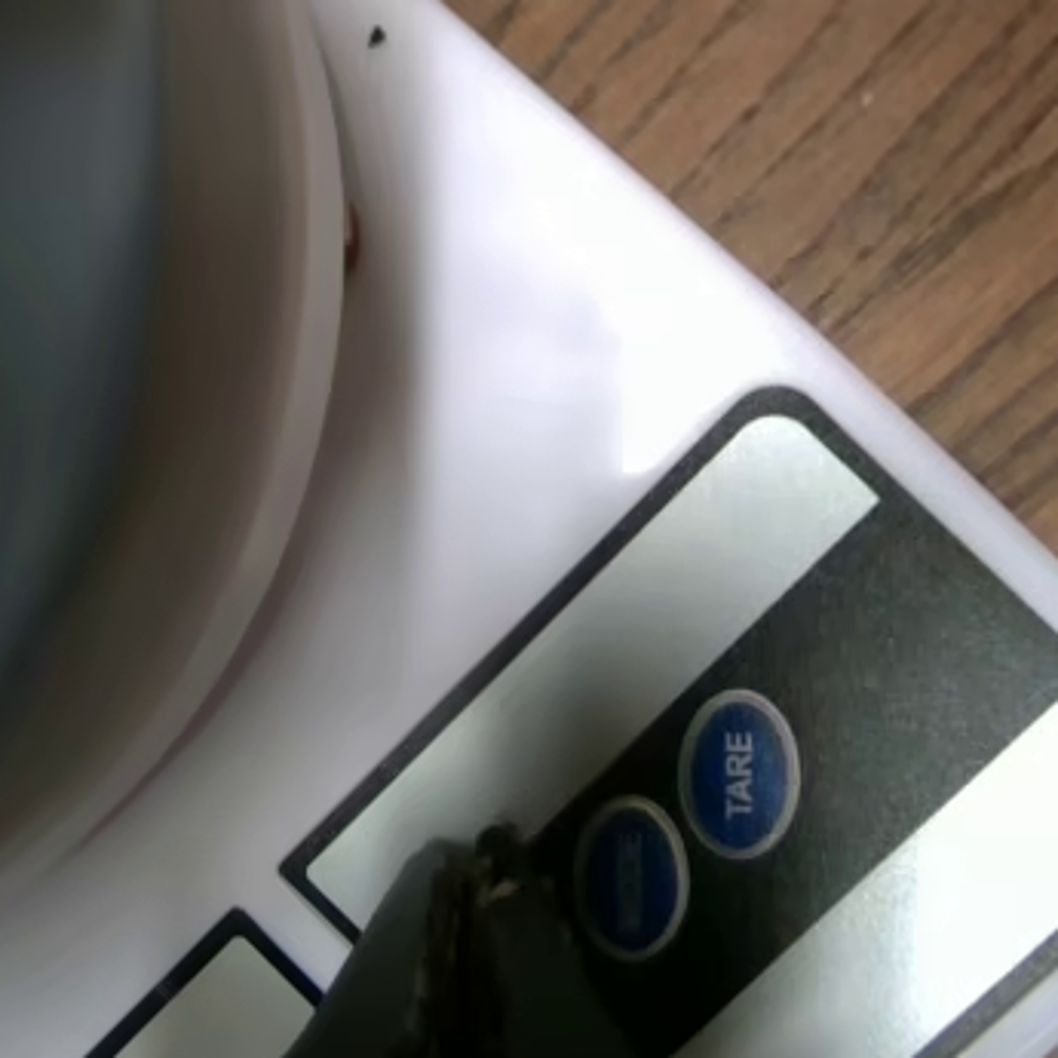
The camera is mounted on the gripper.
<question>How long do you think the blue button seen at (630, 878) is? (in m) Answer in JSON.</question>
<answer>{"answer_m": 0.015}</answer>
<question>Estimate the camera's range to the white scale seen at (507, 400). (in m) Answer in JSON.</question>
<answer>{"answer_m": 0.095}</answer>
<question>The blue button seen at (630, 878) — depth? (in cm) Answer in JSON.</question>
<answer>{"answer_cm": 9.4}</answer>
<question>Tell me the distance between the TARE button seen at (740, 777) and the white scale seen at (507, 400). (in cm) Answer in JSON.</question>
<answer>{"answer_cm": 4.2}</answer>
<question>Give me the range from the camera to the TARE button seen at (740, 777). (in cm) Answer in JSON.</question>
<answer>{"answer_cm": 9.2}</answer>
